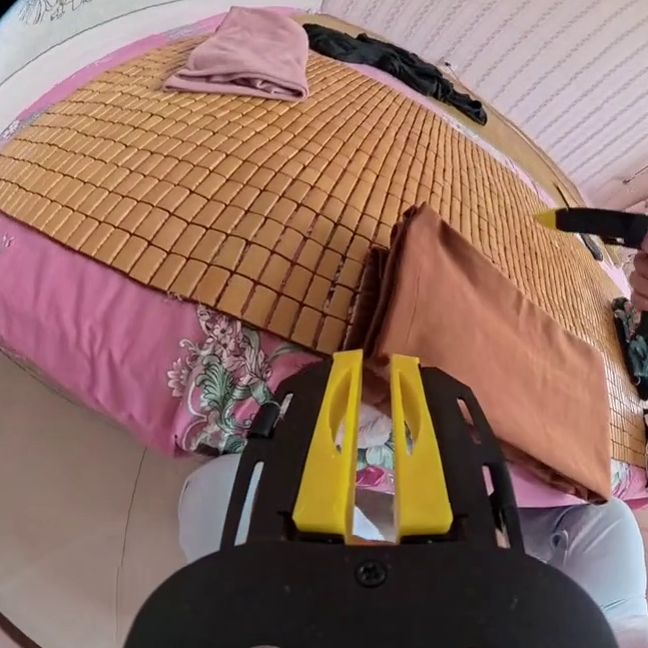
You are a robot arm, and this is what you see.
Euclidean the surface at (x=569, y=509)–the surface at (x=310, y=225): 28.1 in.
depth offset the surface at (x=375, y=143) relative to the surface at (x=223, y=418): 9.0 in.
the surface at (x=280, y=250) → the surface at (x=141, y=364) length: 6.7 in.
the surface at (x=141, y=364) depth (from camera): 8.6 in.
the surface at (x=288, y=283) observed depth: 11.0 in.
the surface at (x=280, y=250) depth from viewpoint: 11.4 in.
